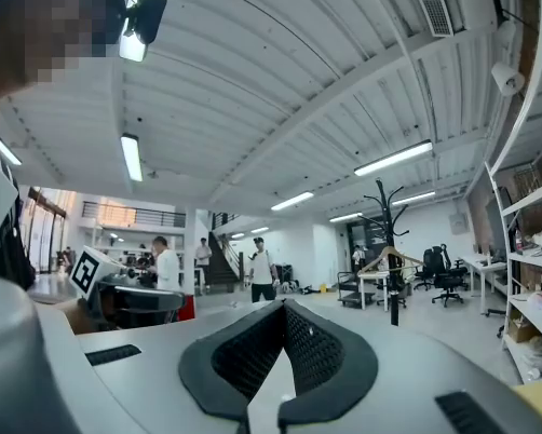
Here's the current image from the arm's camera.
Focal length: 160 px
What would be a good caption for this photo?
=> A wide-angle view from a gripper of a bright white workshop with several people in the background.
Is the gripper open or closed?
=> It looks open.
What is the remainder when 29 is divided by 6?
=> The remainder is 5, because 6 times 4 is 24 and 29 minus 24 is 5.
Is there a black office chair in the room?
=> Yes, there is a black office chair toward the right side of the room.
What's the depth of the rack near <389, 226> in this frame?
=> ~0.91 metres
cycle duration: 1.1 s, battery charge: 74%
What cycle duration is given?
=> 1.1 s
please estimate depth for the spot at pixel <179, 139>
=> ~2.11 metres
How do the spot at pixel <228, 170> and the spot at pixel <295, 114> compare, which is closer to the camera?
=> the spot at pixel <295, 114>
